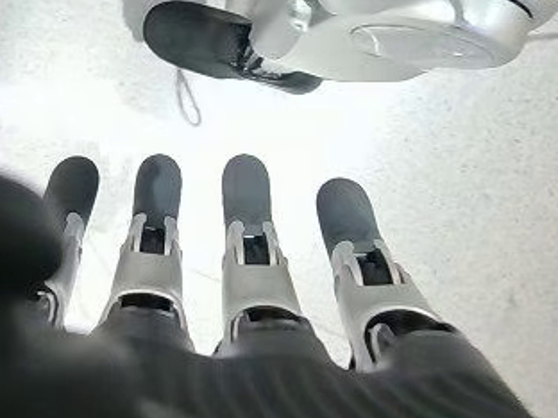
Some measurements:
Prompt: What's the distance to pixel column 40, row 18 from the camera position? Use millimetres.
Response: approximately 486 mm

Prompt: Report the depth value at pixel column 211, row 192. Use millimetres.
Response: approximately 549 mm

Prompt: What's the range from the camera to pixel column 367, row 175? Use millimetres.
Response: approximately 555 mm

Prompt: What's the distance from my viewpoint to pixel column 507, row 165? Use millimetres.
Response: approximately 571 mm

